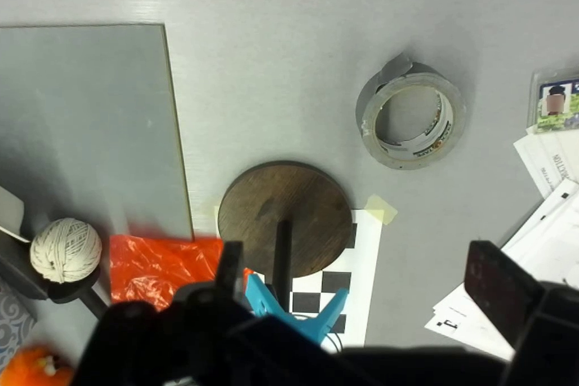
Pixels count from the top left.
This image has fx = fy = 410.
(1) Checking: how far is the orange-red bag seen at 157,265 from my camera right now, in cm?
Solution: 54.5 centimeters.
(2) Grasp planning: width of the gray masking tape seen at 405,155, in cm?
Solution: 10.7 centimeters.
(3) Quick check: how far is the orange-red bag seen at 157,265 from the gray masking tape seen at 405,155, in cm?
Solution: 33.9 centimeters.
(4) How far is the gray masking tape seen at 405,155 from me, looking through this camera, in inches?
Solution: 17.2 inches.
